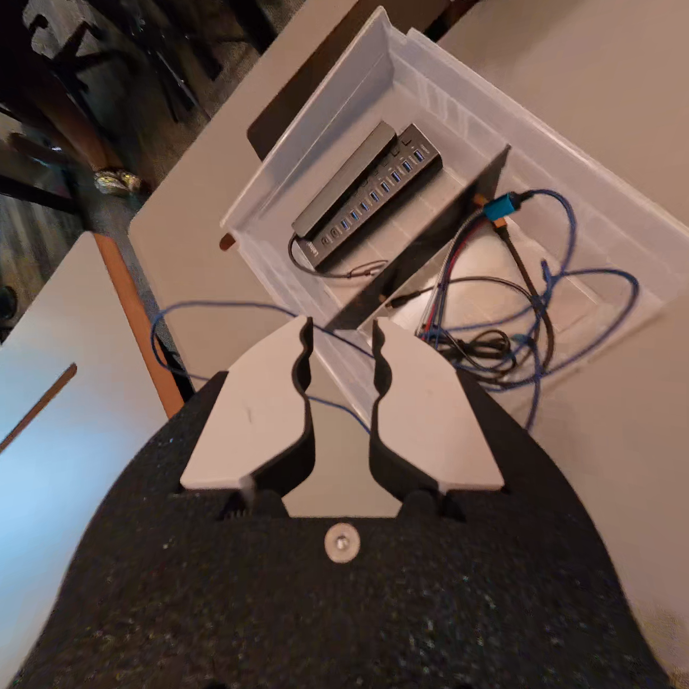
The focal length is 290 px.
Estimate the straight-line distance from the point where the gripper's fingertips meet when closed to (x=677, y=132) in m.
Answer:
0.317

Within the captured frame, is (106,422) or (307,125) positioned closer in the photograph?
(307,125)

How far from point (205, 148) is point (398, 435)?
1.696ft

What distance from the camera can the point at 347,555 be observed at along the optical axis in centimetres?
4.8

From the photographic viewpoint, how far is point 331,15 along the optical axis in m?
0.344

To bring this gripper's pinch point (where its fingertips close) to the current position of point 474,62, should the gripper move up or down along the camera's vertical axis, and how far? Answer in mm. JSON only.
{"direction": "up", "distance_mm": 267}

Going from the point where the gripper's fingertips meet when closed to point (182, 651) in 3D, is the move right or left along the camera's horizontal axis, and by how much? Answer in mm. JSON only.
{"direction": "left", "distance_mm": 21}

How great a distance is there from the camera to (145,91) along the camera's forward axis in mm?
1535

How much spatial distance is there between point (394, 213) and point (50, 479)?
0.720m

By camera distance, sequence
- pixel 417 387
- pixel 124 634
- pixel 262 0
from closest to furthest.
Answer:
pixel 124 634
pixel 417 387
pixel 262 0

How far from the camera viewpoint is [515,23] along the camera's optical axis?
27.1 cm

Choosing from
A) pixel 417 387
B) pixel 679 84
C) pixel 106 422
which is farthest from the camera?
pixel 106 422

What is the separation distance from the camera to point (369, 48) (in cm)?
23.1

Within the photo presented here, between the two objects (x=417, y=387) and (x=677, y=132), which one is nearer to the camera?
(x=417, y=387)

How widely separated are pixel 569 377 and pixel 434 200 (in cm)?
21.1

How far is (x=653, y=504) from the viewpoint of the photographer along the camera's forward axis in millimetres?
233

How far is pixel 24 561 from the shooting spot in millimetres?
555

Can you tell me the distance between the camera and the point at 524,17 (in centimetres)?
26.8

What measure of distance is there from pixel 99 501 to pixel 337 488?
0.403 metres

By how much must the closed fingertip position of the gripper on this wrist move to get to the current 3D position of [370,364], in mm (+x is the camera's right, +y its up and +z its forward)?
(27, -31, 153)

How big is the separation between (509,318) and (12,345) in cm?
84.5

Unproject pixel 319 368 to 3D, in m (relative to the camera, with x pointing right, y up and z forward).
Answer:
(-0.030, -0.029, 0.353)

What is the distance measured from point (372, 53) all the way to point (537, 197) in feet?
0.581

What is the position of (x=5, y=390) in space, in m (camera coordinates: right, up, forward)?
(-0.670, -0.091, 0.572)

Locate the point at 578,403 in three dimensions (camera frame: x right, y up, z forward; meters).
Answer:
(0.204, -0.051, 0.252)

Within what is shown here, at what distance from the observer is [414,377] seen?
0.298 feet

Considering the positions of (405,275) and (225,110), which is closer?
(405,275)
